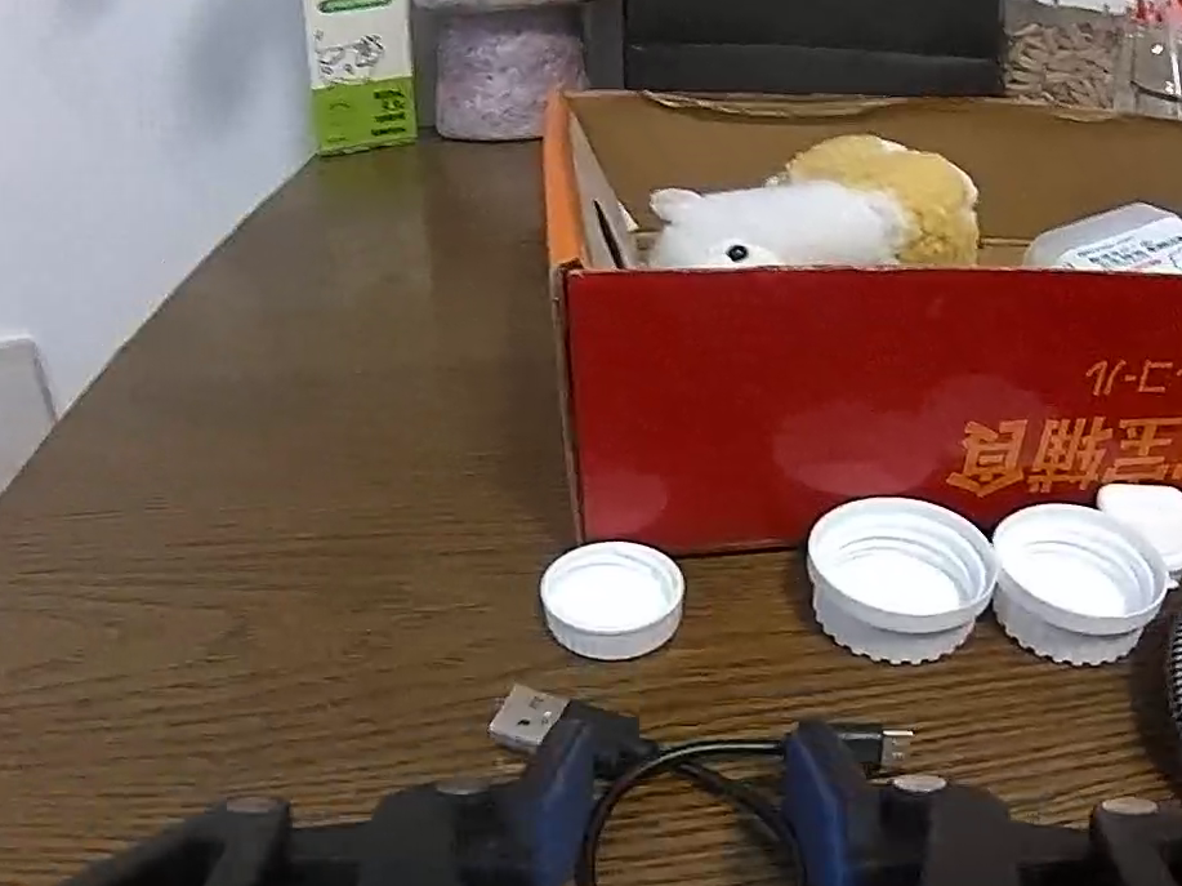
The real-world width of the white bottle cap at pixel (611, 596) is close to 3.0 centimetres.
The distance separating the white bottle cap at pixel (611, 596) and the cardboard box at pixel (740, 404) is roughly 4.9 centimetres.
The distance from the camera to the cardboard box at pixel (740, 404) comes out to 20.1 centimetres.
